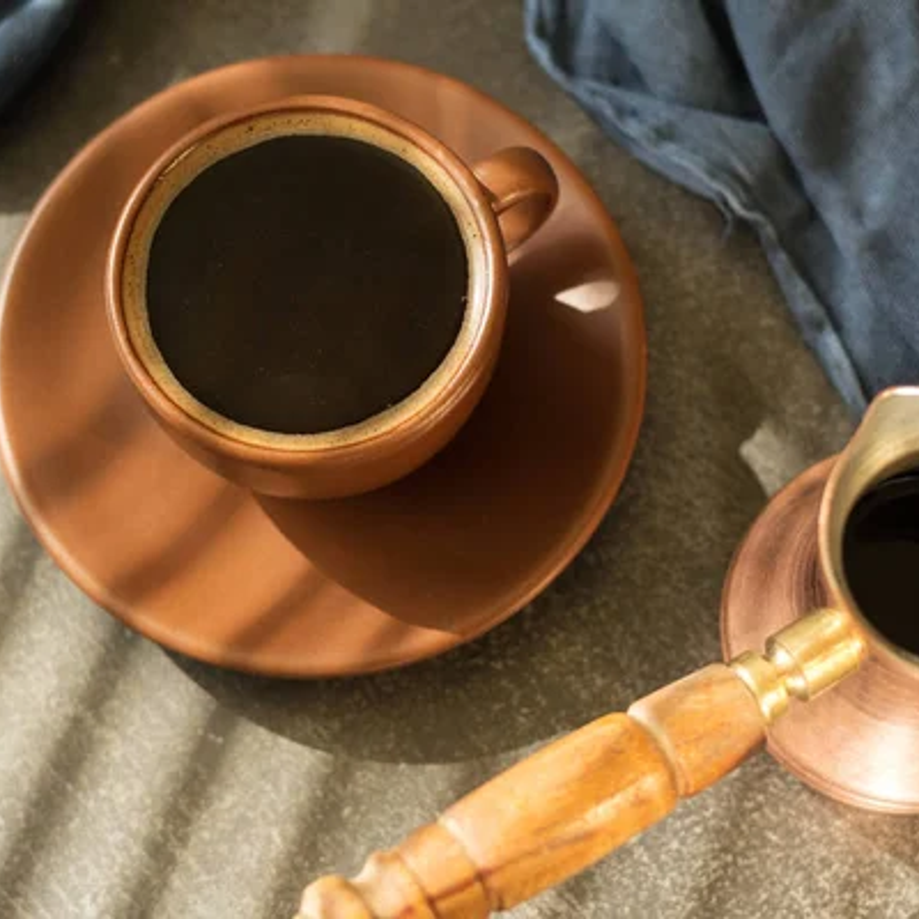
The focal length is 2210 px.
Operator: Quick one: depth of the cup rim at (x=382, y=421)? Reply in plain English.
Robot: The photo places the cup rim at (x=382, y=421) at a depth of 0.447 metres.
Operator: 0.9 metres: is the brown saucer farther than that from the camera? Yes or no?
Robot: no
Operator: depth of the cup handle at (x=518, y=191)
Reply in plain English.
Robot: The estimated depth of the cup handle at (x=518, y=191) from the camera is 0.463 metres.
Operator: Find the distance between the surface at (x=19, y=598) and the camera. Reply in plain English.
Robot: From the look of it, the surface at (x=19, y=598) is 0.513 metres from the camera.
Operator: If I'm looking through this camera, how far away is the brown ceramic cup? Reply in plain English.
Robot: In this image, the depth of the brown ceramic cup is roughly 0.444 metres.
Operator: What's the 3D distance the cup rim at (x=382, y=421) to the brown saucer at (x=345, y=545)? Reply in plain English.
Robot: Taking depth into account, the cup rim at (x=382, y=421) and the brown saucer at (x=345, y=545) are 0.042 metres apart.
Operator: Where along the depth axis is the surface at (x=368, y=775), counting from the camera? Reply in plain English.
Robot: Looking through the camera, the surface at (x=368, y=775) is about 0.499 metres away.
